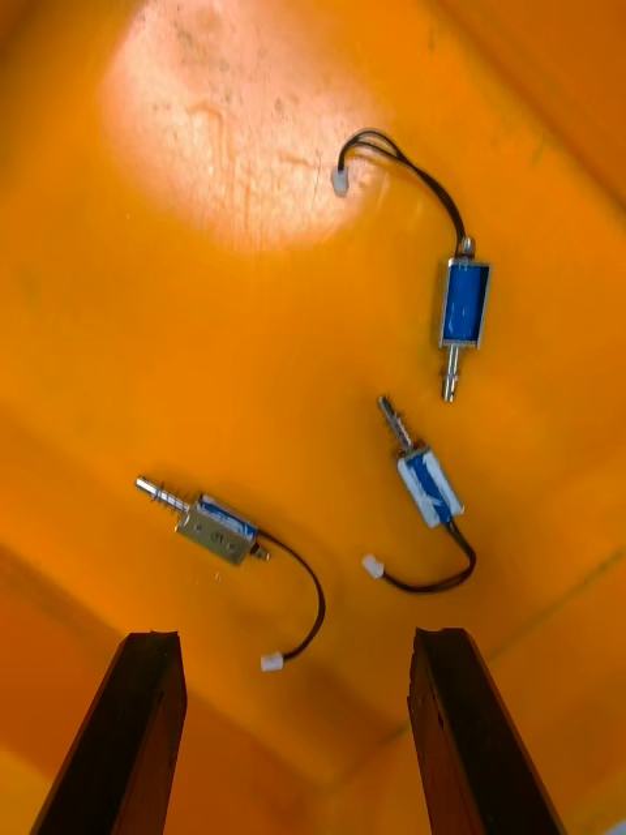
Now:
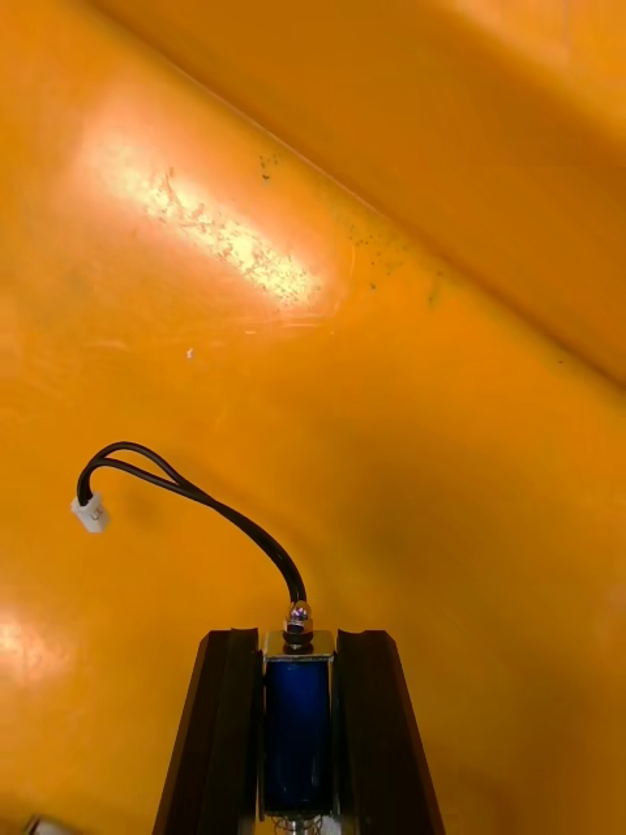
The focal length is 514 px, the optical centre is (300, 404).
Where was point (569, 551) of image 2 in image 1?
[593, 356]
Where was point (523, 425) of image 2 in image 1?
[581, 261]
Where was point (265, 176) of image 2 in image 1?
[431, 45]
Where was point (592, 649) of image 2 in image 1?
[594, 425]
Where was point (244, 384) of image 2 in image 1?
[390, 204]
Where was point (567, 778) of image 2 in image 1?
[558, 509]
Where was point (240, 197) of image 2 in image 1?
[410, 58]
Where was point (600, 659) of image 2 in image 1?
[598, 433]
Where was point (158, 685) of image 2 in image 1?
[295, 413]
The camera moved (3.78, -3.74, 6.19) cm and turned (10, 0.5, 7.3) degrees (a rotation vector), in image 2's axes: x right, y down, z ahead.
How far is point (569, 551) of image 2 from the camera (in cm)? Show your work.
Match in image 1: (593, 356)
Lens distortion: small
Without the rotation = (593, 356) rotated by (-10, -0.5, -7.3) degrees = (582, 410)
Disparity in y = 410 − 551 = -141 px
Pixels from centre = 410 − 404 = 6 px
Depth = (focal length × move down − pixels from centre × move ahead) ÷ disparity = (514 × (-3.74) − 6 × 6.19) ÷ (-141) = (-1922.36 − 37.14) ÷ (-141) = -1959.5 ÷ (-141) = 13.9 cm
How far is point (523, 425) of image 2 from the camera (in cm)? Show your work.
Match in image 1: (581, 261)
Lens distortion: small
Without the rotation = (581, 261) rotated by (-10, -0.5, -7.3) degrees = (551, 322)
Disparity in y = 322 − 425 = -103 px
Pixels from centre = 322 − 404 = -82 px
Depth = (focal length × move down − pixels from centre × move ahead) ÷ disparity = (514 × (-3.74) − (-82) × 6.19) ÷ (-103) = (-1922.36 − (-507.58)) ÷ (-103) = -1414.78 ÷ (-103) = 13.7 cm
